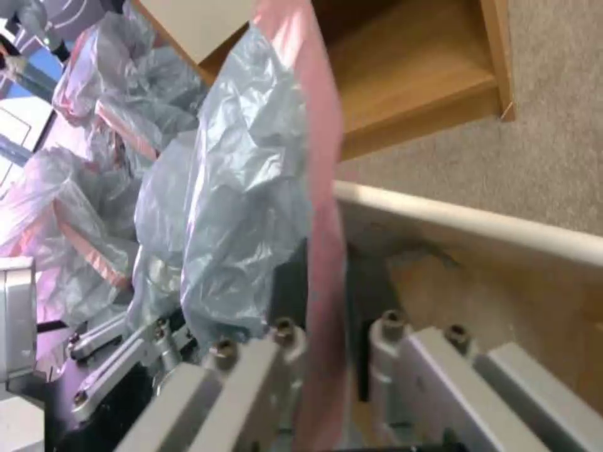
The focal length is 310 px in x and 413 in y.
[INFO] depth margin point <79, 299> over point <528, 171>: 282 mm
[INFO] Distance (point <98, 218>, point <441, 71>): 699 mm
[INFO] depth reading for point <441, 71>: 459 mm
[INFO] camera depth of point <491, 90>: 427 mm
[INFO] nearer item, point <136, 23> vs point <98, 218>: point <98, 218>
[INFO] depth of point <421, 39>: 502 mm
